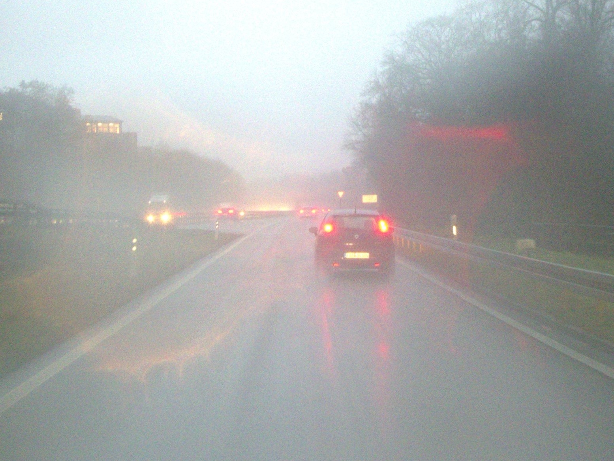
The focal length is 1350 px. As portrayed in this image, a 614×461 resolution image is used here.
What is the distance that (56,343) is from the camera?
1525 cm

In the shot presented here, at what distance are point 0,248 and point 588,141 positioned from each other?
19.7m

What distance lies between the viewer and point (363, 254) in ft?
89.8

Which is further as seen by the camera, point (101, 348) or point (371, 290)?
point (371, 290)

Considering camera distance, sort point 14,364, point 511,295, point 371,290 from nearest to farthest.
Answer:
1. point 14,364
2. point 511,295
3. point 371,290

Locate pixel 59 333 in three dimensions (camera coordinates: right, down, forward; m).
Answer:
(-2.95, 1.23, 16.19)

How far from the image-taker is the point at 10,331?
16.3 meters

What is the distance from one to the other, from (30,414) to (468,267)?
812 inches

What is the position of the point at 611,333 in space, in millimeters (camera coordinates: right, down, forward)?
(3521, 1185, 15616)

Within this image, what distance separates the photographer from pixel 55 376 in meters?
11.9

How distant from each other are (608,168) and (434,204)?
48.3ft

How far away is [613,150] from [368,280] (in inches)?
709

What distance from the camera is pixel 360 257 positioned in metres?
27.4

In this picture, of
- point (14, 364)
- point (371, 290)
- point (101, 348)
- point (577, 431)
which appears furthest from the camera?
point (371, 290)

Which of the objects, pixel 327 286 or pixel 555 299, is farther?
pixel 327 286

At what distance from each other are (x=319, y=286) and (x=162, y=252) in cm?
322

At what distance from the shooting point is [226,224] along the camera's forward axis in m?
57.2

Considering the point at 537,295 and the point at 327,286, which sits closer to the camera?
the point at 537,295

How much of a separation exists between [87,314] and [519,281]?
8791 millimetres

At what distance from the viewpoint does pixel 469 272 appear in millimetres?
30061

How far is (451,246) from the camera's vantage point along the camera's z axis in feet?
98.1

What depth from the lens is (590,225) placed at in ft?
135

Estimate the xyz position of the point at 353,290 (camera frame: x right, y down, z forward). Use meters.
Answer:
(0.95, 1.21, 27.40)
